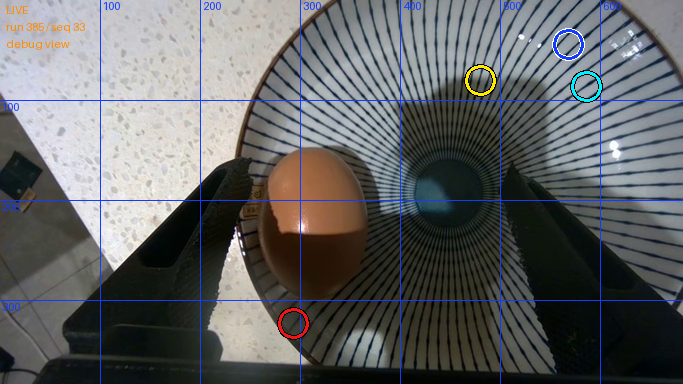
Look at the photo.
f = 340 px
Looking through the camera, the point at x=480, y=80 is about 146 millimeters away.
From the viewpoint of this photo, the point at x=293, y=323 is 132 millimeters away.
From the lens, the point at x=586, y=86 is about 135 millimeters away.
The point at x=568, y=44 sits 134 millimeters from the camera.
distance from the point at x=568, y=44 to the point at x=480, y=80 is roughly 34 millimeters
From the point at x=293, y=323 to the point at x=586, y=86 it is 149 millimeters.
